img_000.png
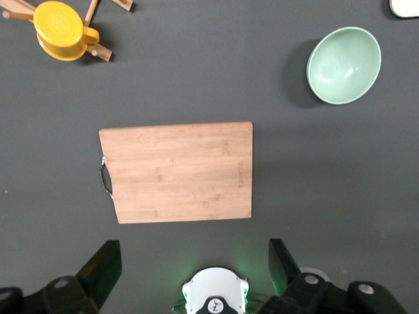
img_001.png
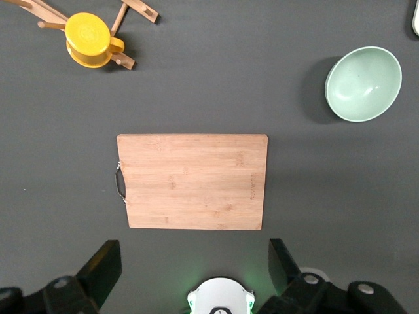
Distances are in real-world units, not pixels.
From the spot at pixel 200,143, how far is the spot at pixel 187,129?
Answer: 4.1 cm
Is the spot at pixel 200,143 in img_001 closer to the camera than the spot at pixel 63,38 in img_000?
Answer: No
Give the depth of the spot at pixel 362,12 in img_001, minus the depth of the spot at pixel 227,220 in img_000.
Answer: -16.8 cm
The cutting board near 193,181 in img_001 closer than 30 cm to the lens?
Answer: No
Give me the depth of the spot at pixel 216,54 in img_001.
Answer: 50.5 cm
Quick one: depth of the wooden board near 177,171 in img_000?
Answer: 57.7 cm
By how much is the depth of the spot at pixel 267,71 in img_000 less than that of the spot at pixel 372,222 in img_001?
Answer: 10.2 cm
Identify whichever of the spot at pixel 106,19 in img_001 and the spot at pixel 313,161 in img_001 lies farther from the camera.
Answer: The spot at pixel 313,161 in img_001
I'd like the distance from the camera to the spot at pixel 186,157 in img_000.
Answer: 56.5 cm
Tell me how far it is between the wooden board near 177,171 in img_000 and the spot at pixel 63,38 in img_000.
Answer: 32.5 cm
